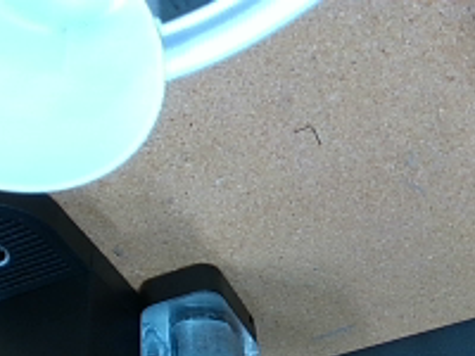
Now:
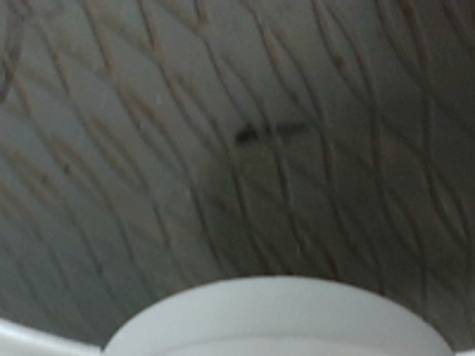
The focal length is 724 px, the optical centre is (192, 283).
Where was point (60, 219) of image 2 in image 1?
out of view
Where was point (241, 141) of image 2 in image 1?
out of view
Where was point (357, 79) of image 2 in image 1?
out of view
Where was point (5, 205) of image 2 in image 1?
out of view
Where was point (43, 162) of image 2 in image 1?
out of view
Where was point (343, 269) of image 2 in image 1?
out of view
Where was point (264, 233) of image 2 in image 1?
out of view
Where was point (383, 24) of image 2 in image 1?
out of view
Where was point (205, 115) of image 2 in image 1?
out of view
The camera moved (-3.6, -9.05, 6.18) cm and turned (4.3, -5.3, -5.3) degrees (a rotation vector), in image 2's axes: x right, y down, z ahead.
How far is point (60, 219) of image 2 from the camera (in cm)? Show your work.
Match in image 1: out of view, so can't triangulate
Depth by eye ~ 16.5 cm
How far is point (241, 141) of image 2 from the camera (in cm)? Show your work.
Match in image 1: out of view, so can't triangulate
Depth by eye ~ 14.5 cm
